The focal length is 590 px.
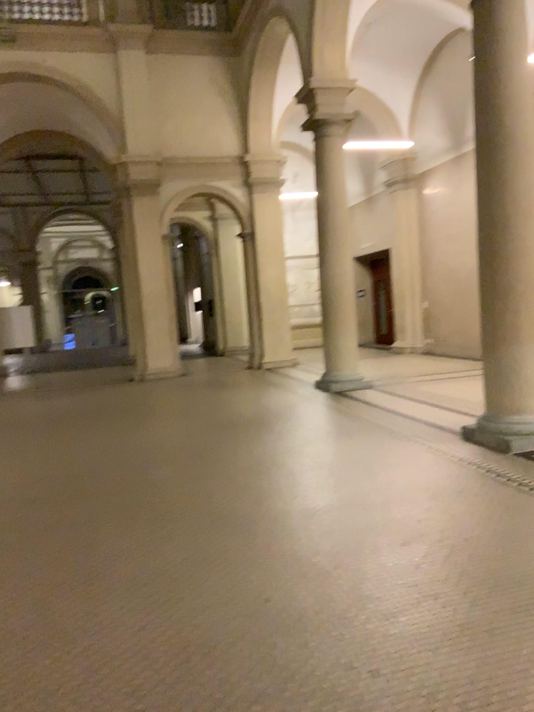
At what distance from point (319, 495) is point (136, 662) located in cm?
214

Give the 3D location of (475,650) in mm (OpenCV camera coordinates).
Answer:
(830, 1197, 2342)

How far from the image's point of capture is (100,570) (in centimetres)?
328

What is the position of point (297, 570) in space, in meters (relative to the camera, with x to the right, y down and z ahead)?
(0.17, 1.18, 3.14)

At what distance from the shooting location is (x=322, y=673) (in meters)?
2.27

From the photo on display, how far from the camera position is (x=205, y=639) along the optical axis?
2535 mm

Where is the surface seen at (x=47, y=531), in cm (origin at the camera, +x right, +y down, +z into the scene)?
(-145, 121, 392)

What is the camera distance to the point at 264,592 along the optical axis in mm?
2918

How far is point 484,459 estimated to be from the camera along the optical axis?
4.87 metres

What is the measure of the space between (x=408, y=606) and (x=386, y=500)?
56.1 inches

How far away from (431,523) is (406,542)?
340mm

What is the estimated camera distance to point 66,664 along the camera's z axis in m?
2.41

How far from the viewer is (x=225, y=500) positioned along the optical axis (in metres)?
4.33

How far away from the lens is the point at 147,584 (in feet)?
10.1

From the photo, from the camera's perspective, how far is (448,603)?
2.70 metres
